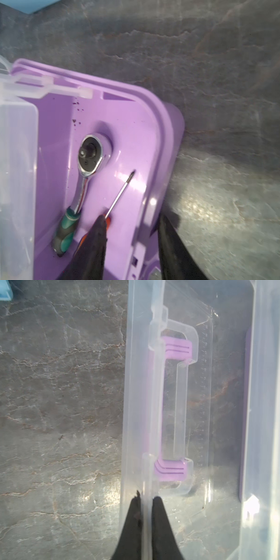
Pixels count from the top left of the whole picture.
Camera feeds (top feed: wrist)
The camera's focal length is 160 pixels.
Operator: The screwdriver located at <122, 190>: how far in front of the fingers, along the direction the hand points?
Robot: 0.061m
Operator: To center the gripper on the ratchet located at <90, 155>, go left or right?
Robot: left
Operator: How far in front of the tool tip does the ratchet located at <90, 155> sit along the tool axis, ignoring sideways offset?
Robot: 0.063m
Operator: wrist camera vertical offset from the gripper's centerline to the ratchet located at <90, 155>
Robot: 0.006m up
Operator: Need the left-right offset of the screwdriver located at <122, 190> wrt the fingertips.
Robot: 0.009m left
